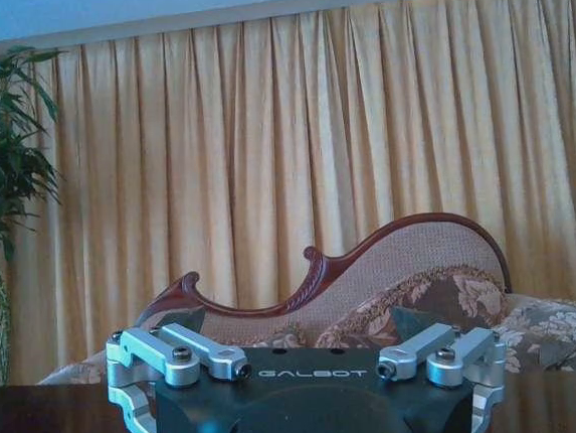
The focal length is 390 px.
viewer distance to the surface at (x=68, y=150) = 2.45 m
depth reading for the surface at (x=325, y=89) = 2.30 m
point-to-point distance the surface at (x=86, y=324)–the surface at (x=568, y=288) = 2.72 m
